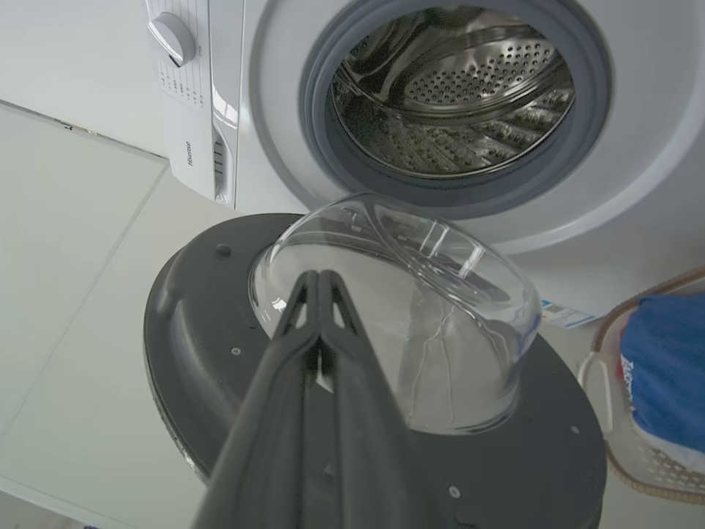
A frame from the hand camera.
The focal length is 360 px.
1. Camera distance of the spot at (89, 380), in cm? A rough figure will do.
91 centimeters
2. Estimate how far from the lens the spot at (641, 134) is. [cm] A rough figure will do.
40 centimeters
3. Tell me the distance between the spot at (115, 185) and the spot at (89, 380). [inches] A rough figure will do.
27 inches
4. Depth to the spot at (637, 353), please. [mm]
497 millimeters
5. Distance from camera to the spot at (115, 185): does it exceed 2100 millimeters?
no
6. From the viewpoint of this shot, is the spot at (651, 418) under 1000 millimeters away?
yes
